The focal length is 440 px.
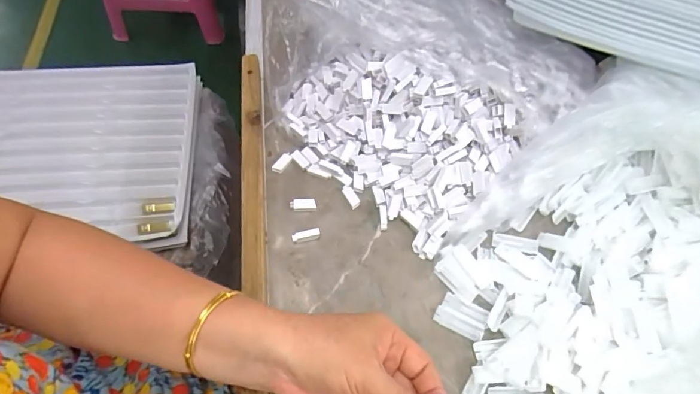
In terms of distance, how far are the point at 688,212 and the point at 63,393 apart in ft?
1.695

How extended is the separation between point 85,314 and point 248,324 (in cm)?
11.0

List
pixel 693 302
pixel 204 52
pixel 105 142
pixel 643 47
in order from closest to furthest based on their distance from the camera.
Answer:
pixel 693 302 → pixel 643 47 → pixel 105 142 → pixel 204 52

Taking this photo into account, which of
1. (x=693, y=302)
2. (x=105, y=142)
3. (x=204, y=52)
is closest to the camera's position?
(x=693, y=302)

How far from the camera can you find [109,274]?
29.7cm

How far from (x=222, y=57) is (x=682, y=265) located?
1.483m

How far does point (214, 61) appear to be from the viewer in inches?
61.05

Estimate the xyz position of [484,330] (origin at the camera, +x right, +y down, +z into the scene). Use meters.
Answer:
(0.112, 0.111, 0.367)

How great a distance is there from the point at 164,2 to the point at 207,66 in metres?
0.237

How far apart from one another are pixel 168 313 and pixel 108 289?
0.047 metres

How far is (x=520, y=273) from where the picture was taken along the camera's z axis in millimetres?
390

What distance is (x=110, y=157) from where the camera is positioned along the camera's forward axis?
64.6 centimetres

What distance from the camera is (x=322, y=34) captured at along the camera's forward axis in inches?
17.96

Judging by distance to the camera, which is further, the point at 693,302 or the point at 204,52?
the point at 204,52

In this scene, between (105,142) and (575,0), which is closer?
(575,0)

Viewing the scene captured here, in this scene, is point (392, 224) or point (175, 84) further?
point (175, 84)

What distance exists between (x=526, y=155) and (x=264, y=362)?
0.276m

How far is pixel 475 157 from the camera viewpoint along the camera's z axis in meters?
0.425

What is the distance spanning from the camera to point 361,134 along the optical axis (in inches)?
17.82

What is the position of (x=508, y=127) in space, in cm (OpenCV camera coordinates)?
(15.2, -6.7, 42.3)

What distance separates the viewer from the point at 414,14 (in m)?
0.444

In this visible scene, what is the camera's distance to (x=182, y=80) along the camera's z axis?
726mm

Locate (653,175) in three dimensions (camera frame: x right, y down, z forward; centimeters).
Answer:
(29.4, -2.1, 42.7)
